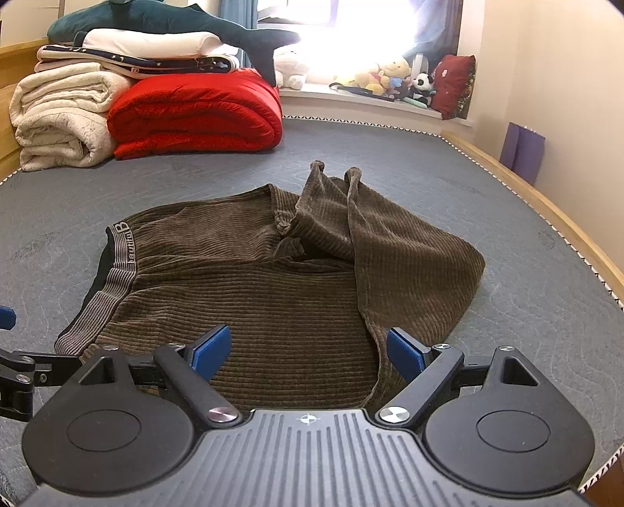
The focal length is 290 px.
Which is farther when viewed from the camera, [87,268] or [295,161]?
[295,161]

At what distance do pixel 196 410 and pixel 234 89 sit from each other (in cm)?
90.2

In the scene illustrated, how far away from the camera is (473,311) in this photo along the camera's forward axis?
1.261ft

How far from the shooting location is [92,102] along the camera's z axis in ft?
2.31

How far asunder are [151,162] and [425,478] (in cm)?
95.5

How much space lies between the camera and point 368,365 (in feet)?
1.03

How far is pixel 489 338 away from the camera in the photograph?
13.62 inches

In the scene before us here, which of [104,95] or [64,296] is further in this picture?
[104,95]

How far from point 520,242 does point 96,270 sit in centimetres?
85.0

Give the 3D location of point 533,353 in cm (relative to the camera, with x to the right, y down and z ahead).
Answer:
(31.6, 12.2, 32.4)

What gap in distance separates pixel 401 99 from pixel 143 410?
5.541 feet

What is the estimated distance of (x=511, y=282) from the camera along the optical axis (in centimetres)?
44.0

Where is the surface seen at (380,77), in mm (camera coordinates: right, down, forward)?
(372, -1057, 1347)

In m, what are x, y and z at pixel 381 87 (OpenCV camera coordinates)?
(0.362, -0.963, 1.320)

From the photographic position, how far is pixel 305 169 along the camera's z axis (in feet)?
2.38

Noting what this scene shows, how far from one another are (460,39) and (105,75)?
188.9 centimetres

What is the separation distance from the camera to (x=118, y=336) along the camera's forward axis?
11.93 inches

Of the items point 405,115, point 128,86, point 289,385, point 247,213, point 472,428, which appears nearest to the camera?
point 472,428

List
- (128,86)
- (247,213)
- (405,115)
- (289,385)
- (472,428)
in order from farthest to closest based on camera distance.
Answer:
(405,115), (128,86), (247,213), (289,385), (472,428)

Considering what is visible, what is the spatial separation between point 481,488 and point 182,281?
40.2cm

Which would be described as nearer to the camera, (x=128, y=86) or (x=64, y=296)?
(x=64, y=296)

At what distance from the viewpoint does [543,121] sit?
1003mm

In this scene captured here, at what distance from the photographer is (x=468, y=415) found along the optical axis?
0.181 feet
